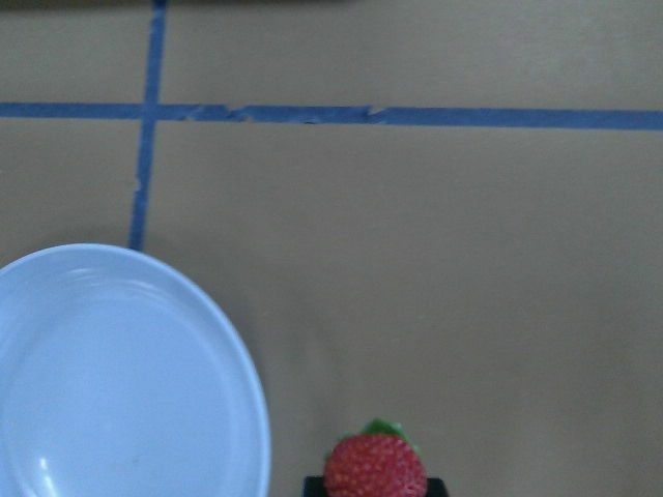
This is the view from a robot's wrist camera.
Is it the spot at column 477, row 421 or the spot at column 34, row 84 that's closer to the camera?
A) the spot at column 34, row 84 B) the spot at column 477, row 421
B) the spot at column 477, row 421

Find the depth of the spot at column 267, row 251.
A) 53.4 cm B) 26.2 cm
B) 26.2 cm

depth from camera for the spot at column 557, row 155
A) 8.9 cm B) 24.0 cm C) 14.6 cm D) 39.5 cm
B) 24.0 cm

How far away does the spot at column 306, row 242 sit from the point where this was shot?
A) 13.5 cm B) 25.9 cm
B) 25.9 cm

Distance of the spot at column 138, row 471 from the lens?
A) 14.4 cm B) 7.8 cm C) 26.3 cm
C) 26.3 cm

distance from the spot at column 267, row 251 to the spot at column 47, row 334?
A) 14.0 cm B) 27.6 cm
A) 14.0 cm

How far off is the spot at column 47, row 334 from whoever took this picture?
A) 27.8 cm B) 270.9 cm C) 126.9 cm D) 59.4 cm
A) 27.8 cm

